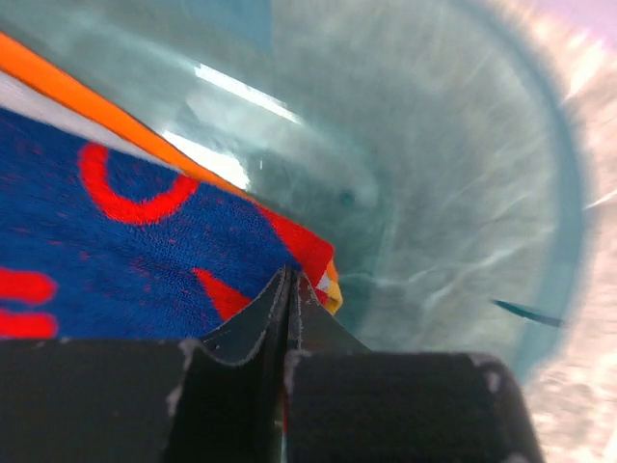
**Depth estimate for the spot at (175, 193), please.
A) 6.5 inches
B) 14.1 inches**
A) 6.5 inches

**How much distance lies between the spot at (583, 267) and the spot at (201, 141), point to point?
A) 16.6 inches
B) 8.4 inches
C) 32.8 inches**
B) 8.4 inches

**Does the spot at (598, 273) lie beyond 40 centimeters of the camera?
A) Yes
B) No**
B) No

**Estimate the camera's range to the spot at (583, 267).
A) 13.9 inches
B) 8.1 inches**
B) 8.1 inches

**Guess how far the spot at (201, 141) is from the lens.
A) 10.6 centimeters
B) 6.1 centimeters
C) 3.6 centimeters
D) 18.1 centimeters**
D) 18.1 centimeters

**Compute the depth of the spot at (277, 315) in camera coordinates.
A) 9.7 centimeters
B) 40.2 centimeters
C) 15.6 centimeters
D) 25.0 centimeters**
A) 9.7 centimeters

